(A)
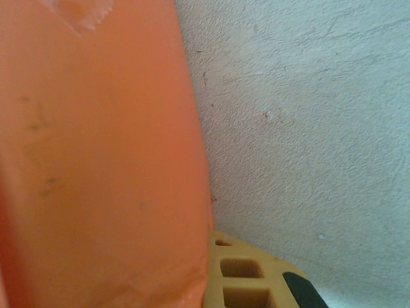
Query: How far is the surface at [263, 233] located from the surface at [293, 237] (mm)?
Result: 10 mm.
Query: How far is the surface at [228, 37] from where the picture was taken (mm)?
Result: 83 mm.
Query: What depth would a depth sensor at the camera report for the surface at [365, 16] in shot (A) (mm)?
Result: 69 mm.
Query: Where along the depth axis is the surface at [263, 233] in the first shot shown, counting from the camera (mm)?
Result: 89 mm.
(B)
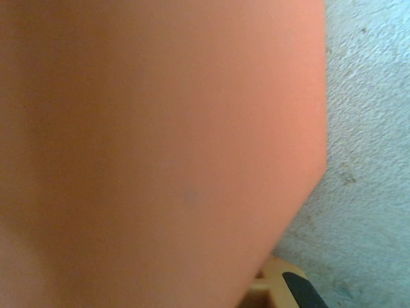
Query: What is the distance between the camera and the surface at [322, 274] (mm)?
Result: 69 mm.
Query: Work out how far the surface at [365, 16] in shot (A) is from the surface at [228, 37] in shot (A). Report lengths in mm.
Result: 39 mm.
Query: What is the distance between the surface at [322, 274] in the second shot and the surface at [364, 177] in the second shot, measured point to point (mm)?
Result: 30 mm.
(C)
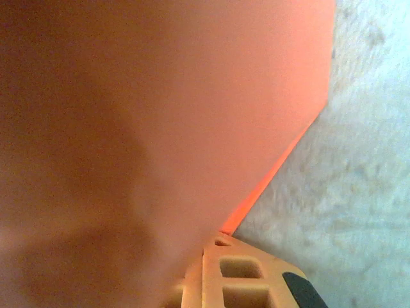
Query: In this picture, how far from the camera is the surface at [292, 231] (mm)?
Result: 74 mm.
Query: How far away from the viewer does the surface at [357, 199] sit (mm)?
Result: 62 mm.
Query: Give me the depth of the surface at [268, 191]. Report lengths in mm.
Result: 76 mm.
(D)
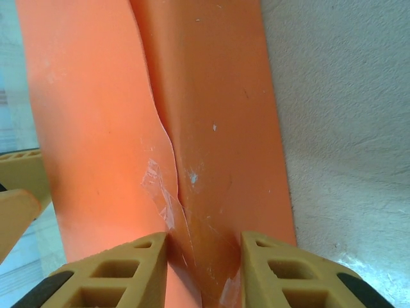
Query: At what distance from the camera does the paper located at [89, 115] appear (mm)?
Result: 120 mm.
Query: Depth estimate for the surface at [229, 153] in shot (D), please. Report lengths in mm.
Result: 93 mm.
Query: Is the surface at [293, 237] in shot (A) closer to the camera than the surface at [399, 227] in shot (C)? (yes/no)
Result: No.
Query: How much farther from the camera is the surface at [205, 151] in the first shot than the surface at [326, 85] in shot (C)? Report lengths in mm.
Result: 31 mm.
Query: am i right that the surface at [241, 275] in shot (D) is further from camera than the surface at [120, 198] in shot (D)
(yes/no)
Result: No.
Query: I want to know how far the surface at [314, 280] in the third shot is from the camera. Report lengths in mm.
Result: 73 mm.
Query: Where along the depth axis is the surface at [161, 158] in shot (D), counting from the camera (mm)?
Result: 87 mm.
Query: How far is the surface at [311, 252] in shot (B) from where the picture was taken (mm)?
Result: 70 mm.
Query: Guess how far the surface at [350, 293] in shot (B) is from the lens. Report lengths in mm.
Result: 65 mm.
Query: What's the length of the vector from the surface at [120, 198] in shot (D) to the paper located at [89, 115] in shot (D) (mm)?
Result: 42 mm.
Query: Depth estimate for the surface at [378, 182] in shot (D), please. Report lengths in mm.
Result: 102 mm.
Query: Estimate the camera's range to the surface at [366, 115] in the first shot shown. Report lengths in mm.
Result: 72 mm.
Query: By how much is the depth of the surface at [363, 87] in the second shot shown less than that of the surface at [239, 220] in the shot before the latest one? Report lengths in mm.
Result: 26 mm.
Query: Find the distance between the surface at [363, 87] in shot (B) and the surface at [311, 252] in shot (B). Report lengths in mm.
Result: 45 mm.
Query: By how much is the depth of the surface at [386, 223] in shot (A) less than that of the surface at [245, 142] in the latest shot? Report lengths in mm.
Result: 25 mm.
